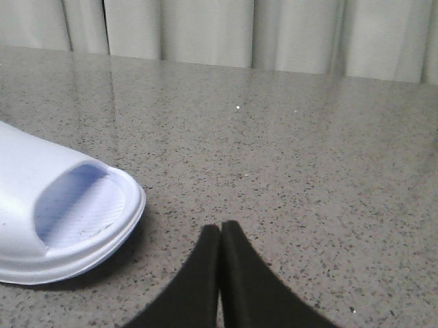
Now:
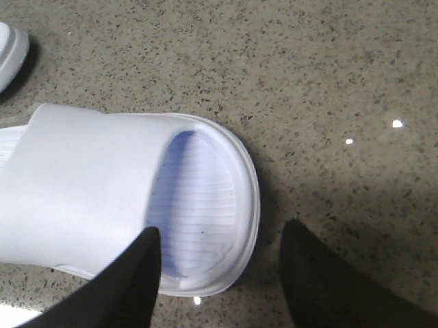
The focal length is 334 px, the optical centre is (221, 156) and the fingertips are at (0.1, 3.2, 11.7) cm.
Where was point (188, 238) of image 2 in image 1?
[69, 233]
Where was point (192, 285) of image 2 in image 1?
[56, 254]
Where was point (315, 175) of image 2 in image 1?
[187, 226]
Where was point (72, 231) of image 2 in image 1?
out of view
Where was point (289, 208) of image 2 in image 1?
[161, 242]
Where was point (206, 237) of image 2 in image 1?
[84, 233]
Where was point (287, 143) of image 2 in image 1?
[173, 206]
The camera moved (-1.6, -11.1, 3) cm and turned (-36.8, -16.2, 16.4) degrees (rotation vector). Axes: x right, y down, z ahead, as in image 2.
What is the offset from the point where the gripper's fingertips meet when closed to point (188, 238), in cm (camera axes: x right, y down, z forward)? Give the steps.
Same point in image 1: (69, 233)
Lens distortion: small
Without the rotation = (69, 233) rotated by (36.8, 16.2, -16.4) degrees = (166, 39)
Disparity in y = 39 - 238 = -199 px
Pixels from centre = 39 - 156 = -117 px
Depth = (focal length × move down - pixels from centre × move ahead) / disparity = (334 × (-11.1) - (-117) × 3) / (-199) = (-3707.4 - (-351)) / (-199) = -3356.4 / (-199) = 16.9 cm
Right of the camera = (x - centre x) × depth / focal length = (188 - 221) × 16.9 / 334 = -1.7 cm
Down from the camera = (y - centre y) × depth / focal length = (238 - 156) × 16.9 / 334 = 4.1 cm
From the fingertips = (right, down, depth) - fingertips = (-1.7, 4.1, 16.9) - (0.1, 3.2, 11.7) = (-1.8, 0.9, 5.2) cm
Between the fingers? no
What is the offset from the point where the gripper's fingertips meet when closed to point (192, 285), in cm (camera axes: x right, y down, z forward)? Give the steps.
Same point in image 1: (56, 254)
Lens distortion: small
Without the rotation = (56, 254) rotated by (36.8, 16.2, -16.4) degrees = (164, 61)
Disparity in y = 61 - 285 = -224 px
Pixels from centre = 61 - 156 = -95 px
Depth = (focal length × move down - pixels from centre × move ahead) / disparity = (334 × (-11.1) - (-95) × 3) / (-224) = (-3707.4 - (-285)) / (-224) = -3422.4 / (-224) = 15.3 cm
Right of the camera = (x - centre x) × depth / focal length = (192 - 221) × 15.3 / 334 = -1.3 cm
Down from the camera = (y - centre y) × depth / focal length = (285 - 156) × 15.3 / 334 = 5.9 cm
From the fingertips = (right, down, depth) - fingertips = (-1.3, 5.9, 15.3) - (0.1, 3.2, 11.7) = (-1.4, 2.7, 3.6) cm
Between the fingers? no
